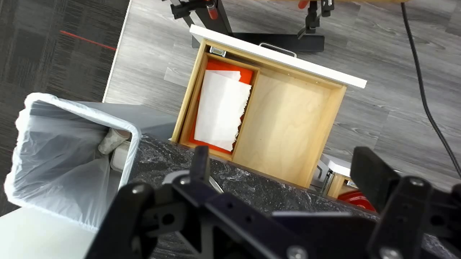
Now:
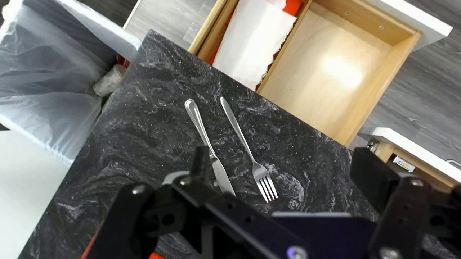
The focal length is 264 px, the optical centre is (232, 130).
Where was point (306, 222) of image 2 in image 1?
on the gripper
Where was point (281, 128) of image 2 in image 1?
[255, 187]
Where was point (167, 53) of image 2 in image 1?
[158, 149]
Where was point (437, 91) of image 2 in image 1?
[397, 75]
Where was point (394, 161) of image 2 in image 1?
[348, 184]
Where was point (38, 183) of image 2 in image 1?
[76, 244]
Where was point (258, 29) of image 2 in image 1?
[223, 100]
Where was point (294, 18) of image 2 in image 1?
[250, 86]
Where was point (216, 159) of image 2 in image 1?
hidden
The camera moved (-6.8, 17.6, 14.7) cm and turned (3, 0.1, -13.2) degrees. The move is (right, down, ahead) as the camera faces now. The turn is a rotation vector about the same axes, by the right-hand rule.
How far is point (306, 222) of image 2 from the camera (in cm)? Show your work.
In image 1: it moves with the camera, so can't triangulate
Depth ≈ 9.3 cm
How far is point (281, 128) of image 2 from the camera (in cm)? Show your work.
In image 1: (255, 187)
Lens distortion: small
Corrected for the turn = (255, 187) rotated by (-3, -0.1, 13.2) degrees = (239, 205)
Shift in y = 205 - 128 = 77 px
Pixels from centre = 205 - 130 = 75 px
Depth = (focal length * move down - pixels from centre * move ahead) / shift = (264 * 17.6 - 75 * 14.7) / 77 = (4646.4 - 1102.5) / 77 = 3543.9 / 77 = 46.0 cm
